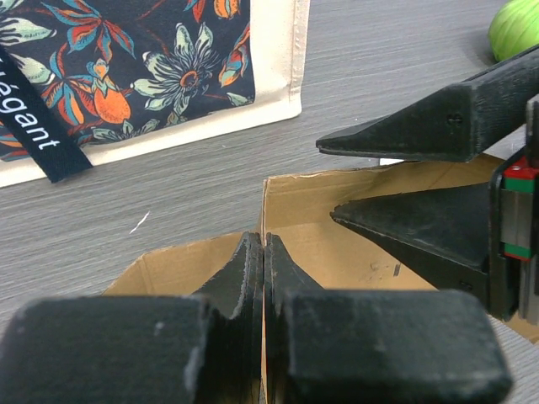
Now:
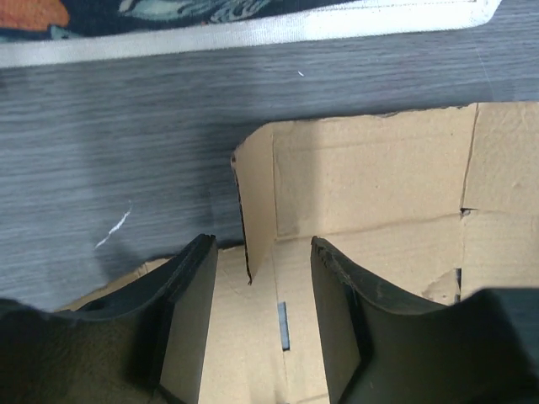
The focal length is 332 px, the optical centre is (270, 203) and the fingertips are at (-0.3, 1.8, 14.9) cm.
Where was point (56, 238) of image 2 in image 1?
[111, 230]
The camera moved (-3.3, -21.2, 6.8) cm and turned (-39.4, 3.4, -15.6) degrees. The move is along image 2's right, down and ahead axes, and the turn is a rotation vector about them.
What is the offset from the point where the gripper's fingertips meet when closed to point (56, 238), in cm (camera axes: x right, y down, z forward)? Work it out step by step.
Same point in image 1: (111, 230)
Lens distortion: small
With the camera's turn undone = (111, 230) rotated by (39.4, -3.4, 15.6) degrees = (73, -98)
Parallax in y = -98 - 238 = -336 px
Pixels from centre = -98 - 203 = -301 px
Depth = (focal length * move down - pixels from centre * move ahead) / parallax = (332 * (-21.2) - (-301) * 6.8) / (-336) = (-7038.4 - (-2046.8)) / (-336) = -4991.6 / (-336) = 14.9 cm
Right of the camera = (x - centre x) * depth / focal length = (56 - 270) * 14.9 / 332 = -9.6 cm
Down from the camera = (y - centre y) * depth / focal length = (238 - 203) * 14.9 / 332 = 1.6 cm
From the fingertips = (right, down, depth) - fingertips = (-9.6, 1.6, 14.9) - (-0.3, 1.8, 14.9) = (-9.3, -0.2, 0.0) cm
Is that point where the fingertips would close? no
